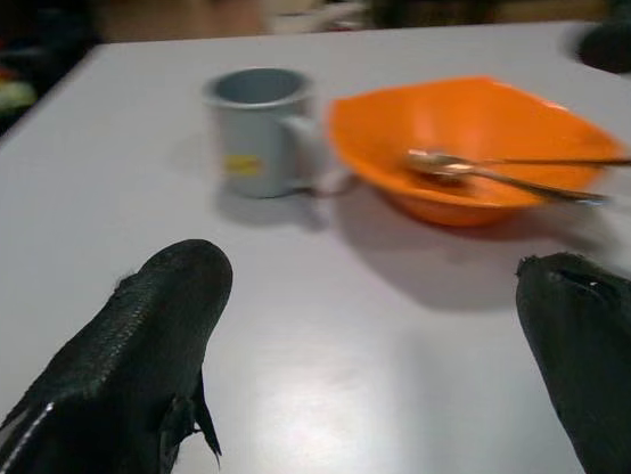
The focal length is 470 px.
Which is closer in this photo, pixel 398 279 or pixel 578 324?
pixel 578 324

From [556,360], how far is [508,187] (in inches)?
10.06

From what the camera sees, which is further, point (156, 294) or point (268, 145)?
point (268, 145)

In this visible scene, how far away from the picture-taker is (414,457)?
0.672 ft

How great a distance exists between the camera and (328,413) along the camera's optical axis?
0.22m

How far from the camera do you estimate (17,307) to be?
0.29 meters

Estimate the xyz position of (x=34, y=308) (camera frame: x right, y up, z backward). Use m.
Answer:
(-0.170, -0.043, -0.288)

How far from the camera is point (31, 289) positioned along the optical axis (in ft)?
0.98

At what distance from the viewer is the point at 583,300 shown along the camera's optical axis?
75mm

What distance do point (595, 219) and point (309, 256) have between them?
0.669ft

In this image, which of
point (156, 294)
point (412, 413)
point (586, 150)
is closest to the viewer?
point (156, 294)

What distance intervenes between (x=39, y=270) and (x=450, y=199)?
268 mm

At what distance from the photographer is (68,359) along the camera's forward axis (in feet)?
0.20

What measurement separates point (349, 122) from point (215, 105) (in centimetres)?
9.8

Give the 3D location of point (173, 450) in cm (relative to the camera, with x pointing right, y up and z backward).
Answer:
(-2.3, -3.5, -7.7)

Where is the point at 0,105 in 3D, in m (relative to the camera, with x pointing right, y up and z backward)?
(-0.711, 0.298, -1.066)

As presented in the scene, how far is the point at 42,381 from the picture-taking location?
61 mm

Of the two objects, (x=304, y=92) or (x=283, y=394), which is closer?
(x=283, y=394)

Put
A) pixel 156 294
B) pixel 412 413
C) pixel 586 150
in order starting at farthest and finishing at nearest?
pixel 586 150 → pixel 412 413 → pixel 156 294

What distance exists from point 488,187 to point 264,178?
0.542ft

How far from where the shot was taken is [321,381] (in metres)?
0.24

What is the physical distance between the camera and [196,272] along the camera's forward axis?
85 mm

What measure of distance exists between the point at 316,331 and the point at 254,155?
0.462ft
